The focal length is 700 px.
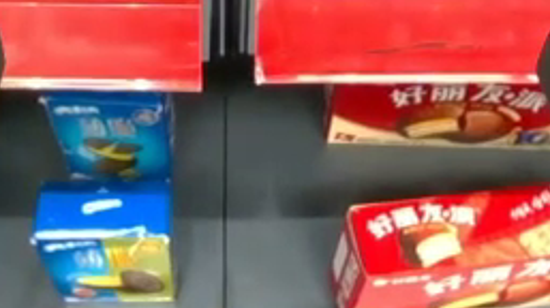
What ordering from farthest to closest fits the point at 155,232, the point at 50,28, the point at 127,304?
the point at 127,304 > the point at 155,232 > the point at 50,28

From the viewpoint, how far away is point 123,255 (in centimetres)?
50.8

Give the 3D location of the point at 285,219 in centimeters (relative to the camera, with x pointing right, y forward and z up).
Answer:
(0.8, 63.5, -5.6)

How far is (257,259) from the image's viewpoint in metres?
0.615

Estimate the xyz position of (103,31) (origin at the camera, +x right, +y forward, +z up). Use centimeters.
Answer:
(-6.3, 25.0, 4.5)

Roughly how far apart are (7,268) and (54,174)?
0.303ft

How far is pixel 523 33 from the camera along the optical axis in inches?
10.19

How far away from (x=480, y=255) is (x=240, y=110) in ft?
0.895

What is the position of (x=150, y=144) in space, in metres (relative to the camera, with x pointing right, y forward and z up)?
(-0.102, 0.568, 0.008)

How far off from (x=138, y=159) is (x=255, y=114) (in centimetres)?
14.7

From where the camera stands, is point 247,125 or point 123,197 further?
point 247,125

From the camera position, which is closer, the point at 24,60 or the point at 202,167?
the point at 24,60

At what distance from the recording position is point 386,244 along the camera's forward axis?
20.29 inches

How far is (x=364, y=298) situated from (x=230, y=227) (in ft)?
0.482

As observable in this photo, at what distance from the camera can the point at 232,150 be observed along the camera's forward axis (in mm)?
664

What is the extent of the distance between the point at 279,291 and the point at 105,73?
0.377 m

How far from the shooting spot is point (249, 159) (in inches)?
26.03

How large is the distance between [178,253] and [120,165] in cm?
9.2

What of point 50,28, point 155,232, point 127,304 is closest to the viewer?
point 50,28

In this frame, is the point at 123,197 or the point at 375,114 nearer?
the point at 123,197

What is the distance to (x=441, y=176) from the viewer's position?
66.1cm

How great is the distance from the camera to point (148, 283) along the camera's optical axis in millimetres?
554

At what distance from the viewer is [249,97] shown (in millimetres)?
693
